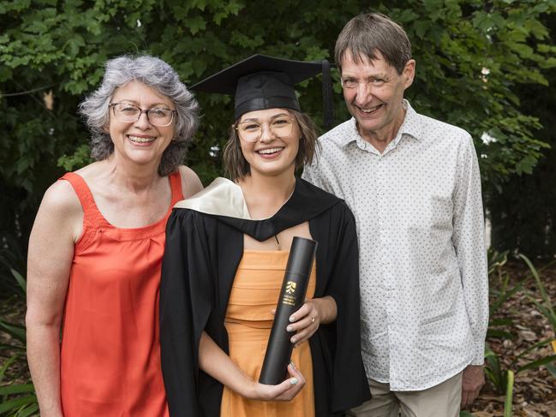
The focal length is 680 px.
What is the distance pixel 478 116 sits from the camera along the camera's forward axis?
4.33m

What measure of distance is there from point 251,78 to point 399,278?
93 centimetres

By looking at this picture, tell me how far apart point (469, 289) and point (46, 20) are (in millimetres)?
2752

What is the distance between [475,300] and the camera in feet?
8.74

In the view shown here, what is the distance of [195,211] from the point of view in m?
2.33

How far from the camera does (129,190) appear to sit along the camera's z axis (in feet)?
8.30

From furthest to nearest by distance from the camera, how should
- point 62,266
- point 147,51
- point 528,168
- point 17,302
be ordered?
point 17,302 → point 528,168 → point 147,51 → point 62,266

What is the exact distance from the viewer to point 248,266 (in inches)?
91.2

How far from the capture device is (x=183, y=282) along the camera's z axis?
2.28 meters

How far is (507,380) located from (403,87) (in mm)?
2263

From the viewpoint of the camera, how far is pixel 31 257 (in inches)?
95.0

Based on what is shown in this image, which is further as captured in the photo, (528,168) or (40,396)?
(528,168)

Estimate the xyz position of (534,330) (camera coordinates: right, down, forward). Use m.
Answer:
(2.09, 0.99, 5.51)

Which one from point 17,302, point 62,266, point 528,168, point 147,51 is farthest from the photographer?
point 17,302

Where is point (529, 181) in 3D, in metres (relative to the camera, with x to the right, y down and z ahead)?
(2.85, -0.30, 7.65)

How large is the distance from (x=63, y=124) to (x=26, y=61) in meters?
0.93

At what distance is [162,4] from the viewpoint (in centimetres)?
366

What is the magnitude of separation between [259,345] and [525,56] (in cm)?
303

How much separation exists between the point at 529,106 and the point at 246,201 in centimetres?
581

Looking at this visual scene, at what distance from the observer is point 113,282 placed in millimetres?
2369

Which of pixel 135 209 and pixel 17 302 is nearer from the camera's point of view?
pixel 135 209

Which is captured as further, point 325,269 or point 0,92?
point 0,92

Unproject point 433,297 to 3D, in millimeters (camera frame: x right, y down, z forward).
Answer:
(595, 342, 2594)
